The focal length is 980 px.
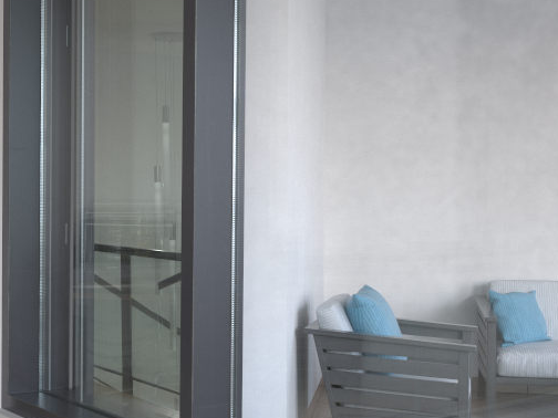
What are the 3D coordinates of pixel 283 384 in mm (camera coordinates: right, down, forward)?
(12, 443, 2471)

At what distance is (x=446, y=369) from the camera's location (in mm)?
2049

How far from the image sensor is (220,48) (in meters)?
2.63

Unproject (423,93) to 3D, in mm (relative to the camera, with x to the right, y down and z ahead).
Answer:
(306, -245, 2112)

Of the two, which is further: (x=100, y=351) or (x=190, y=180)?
(x=100, y=351)

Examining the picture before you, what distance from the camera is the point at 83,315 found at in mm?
3337

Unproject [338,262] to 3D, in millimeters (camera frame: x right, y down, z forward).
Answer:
(138, 127, 2316)

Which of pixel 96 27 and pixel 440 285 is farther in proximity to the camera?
pixel 96 27

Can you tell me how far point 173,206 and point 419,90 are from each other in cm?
101

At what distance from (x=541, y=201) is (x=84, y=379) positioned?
1954mm

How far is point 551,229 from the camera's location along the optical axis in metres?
1.85

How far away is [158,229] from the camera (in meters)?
2.95

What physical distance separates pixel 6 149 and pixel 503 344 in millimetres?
2224

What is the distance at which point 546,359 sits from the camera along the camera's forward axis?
6.09 ft

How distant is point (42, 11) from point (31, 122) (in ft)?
1.35

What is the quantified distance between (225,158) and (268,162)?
0.16 meters

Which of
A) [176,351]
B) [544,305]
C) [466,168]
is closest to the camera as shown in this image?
[544,305]

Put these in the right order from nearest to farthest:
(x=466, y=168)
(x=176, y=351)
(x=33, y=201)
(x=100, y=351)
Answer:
(x=466, y=168) → (x=176, y=351) → (x=100, y=351) → (x=33, y=201)

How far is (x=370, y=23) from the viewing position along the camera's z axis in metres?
2.24

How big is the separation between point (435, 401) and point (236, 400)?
28.4 inches

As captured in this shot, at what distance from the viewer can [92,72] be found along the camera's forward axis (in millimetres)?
3300

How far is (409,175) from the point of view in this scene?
7.02 feet

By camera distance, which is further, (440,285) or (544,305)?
(440,285)
